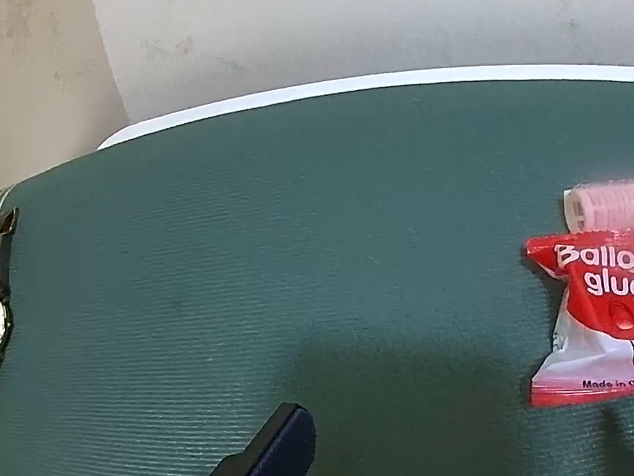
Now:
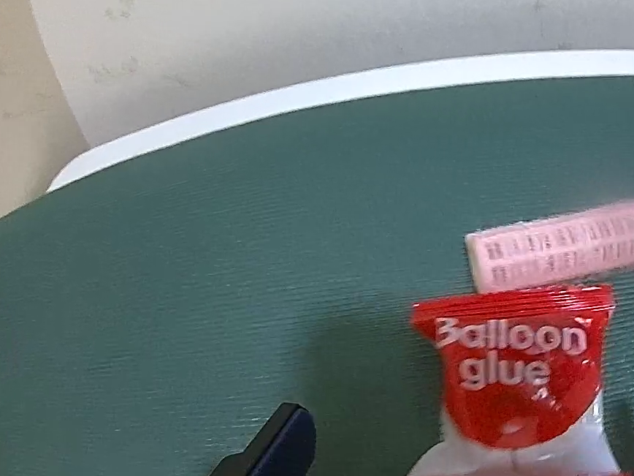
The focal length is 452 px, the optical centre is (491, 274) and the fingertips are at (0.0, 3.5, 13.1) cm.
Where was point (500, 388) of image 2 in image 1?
[613, 296]
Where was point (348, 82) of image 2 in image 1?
[399, 76]
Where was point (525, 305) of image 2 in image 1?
[624, 238]
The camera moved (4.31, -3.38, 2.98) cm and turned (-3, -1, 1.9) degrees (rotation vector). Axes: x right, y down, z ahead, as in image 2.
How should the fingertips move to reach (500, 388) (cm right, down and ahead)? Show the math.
Same point in image 1: (613, 296)
Lens distortion: small
Corrected for the turn = (613, 296) rotated by (3, 1, -1.9) degrees = (622, 268)
Disparity in x = 622 - 500 = 122 px
Pixels from centre = 622 - 491 = 131 px
Depth = (focal length * move right - pixels from centre * move ahead) / disparity = (452 * 4.31 - 131 * 2.98) / 122 = (1948.12 - 390.38) / 122 = 1557.74 / 122 = 12.8 cm
Right of the camera = (x - centre x) * depth / focal length = (500 - 491) * 12.8 / 452 = 0.3 cm
Down from the camera = (y - centre y) * depth / focal length = (388 - 274) * 12.8 / 452 = 3.2 cm
Offset = (right, down, depth) - fingertips = (0.3, 3.2, 12.8) - (0.0, 3.5, 13.1) = (0.3, -0.3, -0.3) cm
If I closed now, would that point be between the fingertips? yes
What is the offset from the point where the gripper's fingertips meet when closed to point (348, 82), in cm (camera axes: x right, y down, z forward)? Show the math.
Same point in image 1: (399, 76)
Lens distortion: too large to triangulate
Depth ~ 30.2 cm
Right of the camera ~ -10.7 cm
Down from the camera ~ -14.3 cm
Offset = (right, down, depth) - fingertips = (-10.7, -14.3, 30.2) - (0.0, 3.5, 13.1) = (-10.7, -17.8, 17.1) cm
If I closed now, would that point be between the fingertips? no
